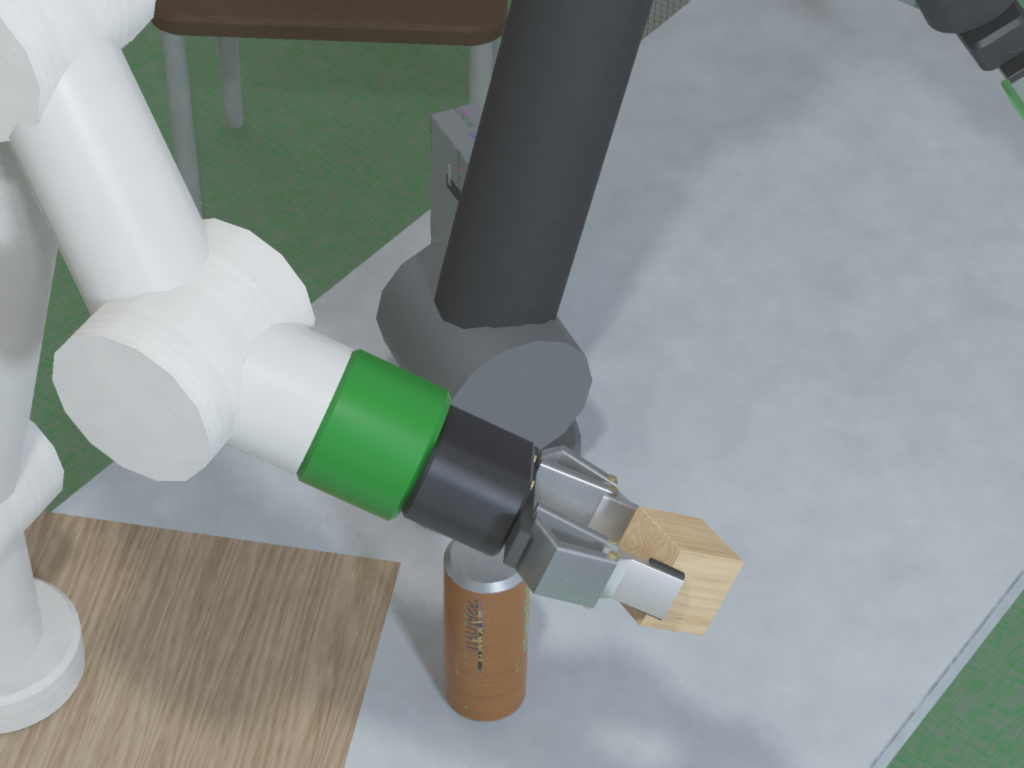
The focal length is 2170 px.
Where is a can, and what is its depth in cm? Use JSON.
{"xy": [484, 634], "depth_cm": 131.5}
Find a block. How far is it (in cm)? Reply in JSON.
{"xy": [689, 557], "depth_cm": 100.0}
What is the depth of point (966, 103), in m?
1.867
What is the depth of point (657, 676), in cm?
141.0
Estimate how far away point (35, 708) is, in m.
1.359
